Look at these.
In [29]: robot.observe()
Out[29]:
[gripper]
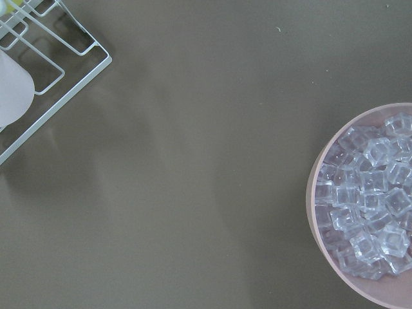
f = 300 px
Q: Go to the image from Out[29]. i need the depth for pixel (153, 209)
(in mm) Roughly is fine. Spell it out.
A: three hundred seventy-four millimetres
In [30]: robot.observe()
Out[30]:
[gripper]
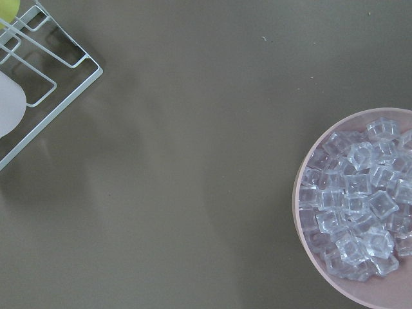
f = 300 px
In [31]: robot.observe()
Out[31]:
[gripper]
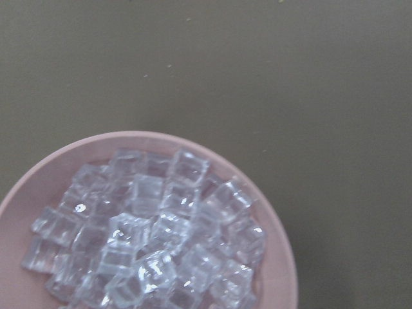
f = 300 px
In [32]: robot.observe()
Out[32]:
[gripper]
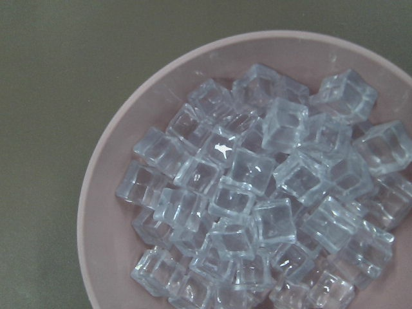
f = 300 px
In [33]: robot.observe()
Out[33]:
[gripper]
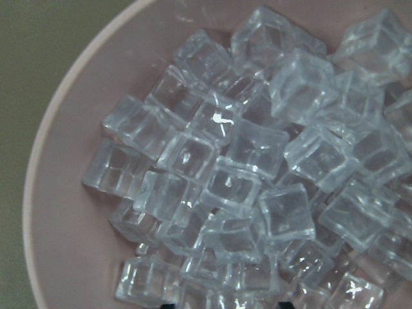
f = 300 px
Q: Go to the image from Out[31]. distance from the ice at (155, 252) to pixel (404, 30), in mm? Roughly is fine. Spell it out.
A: three hundred nine millimetres
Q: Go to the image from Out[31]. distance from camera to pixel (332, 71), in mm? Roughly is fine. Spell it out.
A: two hundred eighty-eight millimetres
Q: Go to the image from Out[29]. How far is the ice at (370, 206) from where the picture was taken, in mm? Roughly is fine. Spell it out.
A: three hundred twenty millimetres
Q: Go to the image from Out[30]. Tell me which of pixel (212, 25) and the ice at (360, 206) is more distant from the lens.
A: pixel (212, 25)
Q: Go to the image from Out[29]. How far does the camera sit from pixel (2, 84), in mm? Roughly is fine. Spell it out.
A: two hundred seventy-three millimetres
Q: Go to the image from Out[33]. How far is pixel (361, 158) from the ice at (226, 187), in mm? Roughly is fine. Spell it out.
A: sixty-three millimetres
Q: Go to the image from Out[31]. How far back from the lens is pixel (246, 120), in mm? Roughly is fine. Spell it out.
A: two hundred eighty-six millimetres
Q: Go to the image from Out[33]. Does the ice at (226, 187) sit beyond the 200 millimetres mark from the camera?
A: no
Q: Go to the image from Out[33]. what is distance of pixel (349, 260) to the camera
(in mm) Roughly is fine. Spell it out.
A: one hundred fifty-nine millimetres
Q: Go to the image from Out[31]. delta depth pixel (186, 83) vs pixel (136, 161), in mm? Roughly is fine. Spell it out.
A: sixty-five millimetres
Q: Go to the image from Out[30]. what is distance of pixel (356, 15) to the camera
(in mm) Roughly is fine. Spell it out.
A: four hundred eighteen millimetres
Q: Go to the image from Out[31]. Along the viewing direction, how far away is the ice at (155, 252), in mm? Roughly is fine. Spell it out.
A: two hundred twenty-three millimetres
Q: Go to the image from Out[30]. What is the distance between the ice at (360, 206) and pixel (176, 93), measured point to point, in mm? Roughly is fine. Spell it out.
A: two hundred sixty-two millimetres
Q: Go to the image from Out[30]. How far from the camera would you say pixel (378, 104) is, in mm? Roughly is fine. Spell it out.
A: four hundred four millimetres
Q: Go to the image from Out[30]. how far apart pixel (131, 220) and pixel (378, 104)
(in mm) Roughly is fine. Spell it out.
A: three hundred sixty-one millimetres
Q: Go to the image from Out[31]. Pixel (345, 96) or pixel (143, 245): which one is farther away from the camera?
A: pixel (345, 96)
